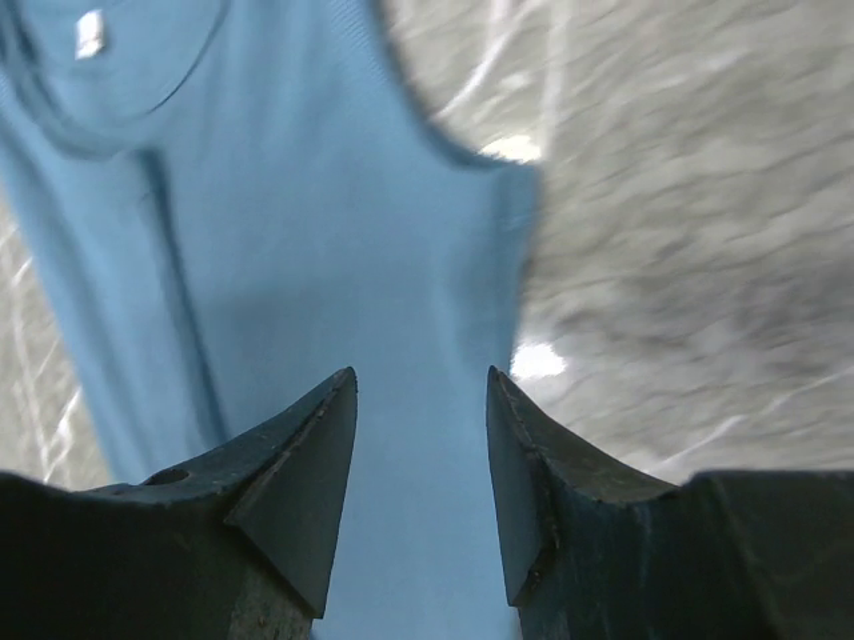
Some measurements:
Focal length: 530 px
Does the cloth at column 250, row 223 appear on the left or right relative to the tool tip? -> left
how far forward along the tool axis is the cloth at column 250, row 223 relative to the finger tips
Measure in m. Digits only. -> 0.096
